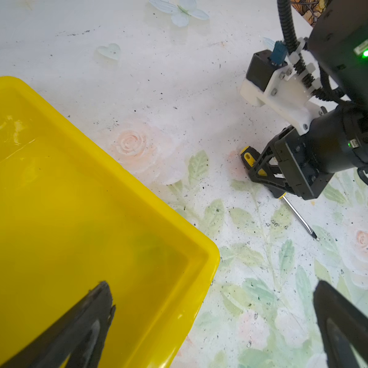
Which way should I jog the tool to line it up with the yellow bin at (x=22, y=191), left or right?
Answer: left
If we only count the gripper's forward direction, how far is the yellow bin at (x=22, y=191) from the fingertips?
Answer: 122 mm
